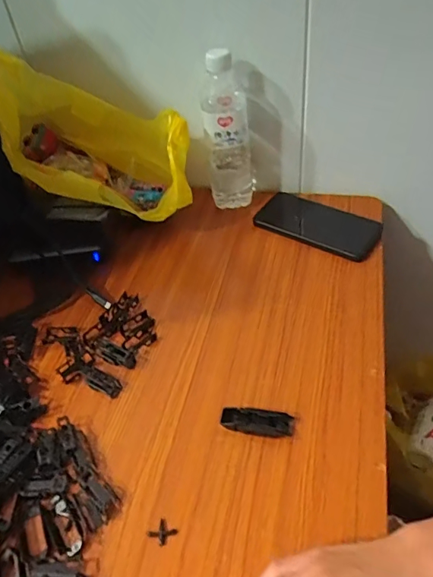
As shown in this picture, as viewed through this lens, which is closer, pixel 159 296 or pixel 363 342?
pixel 363 342

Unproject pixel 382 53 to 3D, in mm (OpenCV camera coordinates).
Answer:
(121, -172, 332)

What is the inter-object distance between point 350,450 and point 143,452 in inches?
7.54

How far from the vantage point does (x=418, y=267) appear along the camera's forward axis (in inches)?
29.50

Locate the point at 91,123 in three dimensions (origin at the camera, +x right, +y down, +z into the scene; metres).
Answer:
(-0.180, -0.238, 0.656)

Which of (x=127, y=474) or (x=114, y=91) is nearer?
(x=127, y=474)

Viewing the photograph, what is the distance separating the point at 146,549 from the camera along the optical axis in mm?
370

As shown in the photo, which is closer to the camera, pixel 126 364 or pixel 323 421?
pixel 323 421

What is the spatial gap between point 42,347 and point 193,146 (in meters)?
0.356

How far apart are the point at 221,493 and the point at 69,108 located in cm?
54.1

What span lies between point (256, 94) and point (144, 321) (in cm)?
35.1

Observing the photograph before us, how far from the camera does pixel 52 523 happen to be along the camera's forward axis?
39.0cm

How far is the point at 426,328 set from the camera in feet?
2.746

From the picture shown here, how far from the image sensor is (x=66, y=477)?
1.360 feet

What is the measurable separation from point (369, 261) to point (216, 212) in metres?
0.242

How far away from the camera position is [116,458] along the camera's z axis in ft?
1.411

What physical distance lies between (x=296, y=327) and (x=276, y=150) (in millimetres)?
312

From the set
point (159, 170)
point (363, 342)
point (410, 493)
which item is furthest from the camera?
point (410, 493)

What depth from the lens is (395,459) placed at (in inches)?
31.72

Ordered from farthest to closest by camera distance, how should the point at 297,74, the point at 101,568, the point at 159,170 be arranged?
the point at 297,74
the point at 159,170
the point at 101,568

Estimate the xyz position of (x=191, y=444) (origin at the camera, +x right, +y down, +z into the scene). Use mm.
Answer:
(-23, 149, 433)

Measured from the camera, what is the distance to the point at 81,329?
0.555 metres

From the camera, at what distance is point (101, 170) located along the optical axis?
2.233 ft
